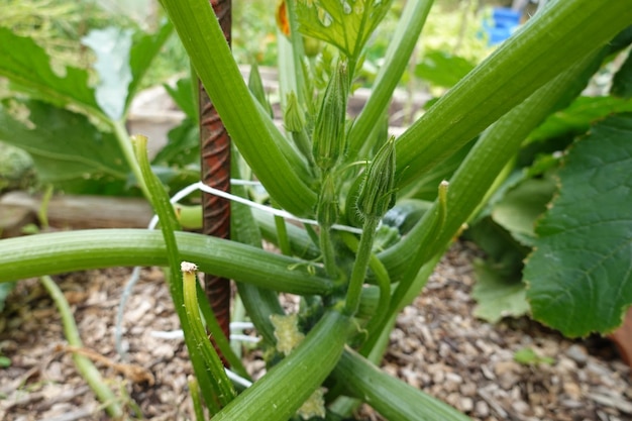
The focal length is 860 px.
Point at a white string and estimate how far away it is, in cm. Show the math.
Position in the image: (252, 204)
Edges: (178, 192), (361, 230)
Span in the image = √((361 - 178)² + (230 - 192)²) = 187 px
True span ≈ 16.0 cm
Distance from the camera = focal length × true span / span in the image = 860 × 16.0 / 187 = 73.6 cm
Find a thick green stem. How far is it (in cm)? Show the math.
Position in the image: (202, 338)
Edges: (182, 262), (225, 405)
Span in the image = √((225 - 182)² + (405 - 262)²) = 149 px
True span ≈ 9.7 cm
Distance from the camera = focal length × true span / span in the image = 860 × 9.7 / 149 = 56.0 cm
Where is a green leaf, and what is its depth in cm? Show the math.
Position in the image: (111, 68)
Edges: (109, 27), (115, 119)
Span in the image = √((115 - 109)² + (119 - 27)²) = 92 px
True span ≈ 11.7 cm
Distance from the camera = focal length × true span / span in the image = 860 × 11.7 / 92 = 109.4 cm
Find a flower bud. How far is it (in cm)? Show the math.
Position in the image: (331, 122)
Edges: (324, 171), (340, 64)
Span in the image = √((340 - 324)² + (171 - 64)²) = 108 px
True span ≈ 7.3 cm
Distance from the camera = focal length × true span / span in the image = 860 × 7.3 / 108 = 58.1 cm
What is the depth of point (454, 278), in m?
1.177
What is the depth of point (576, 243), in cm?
77.6
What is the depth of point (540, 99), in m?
0.664
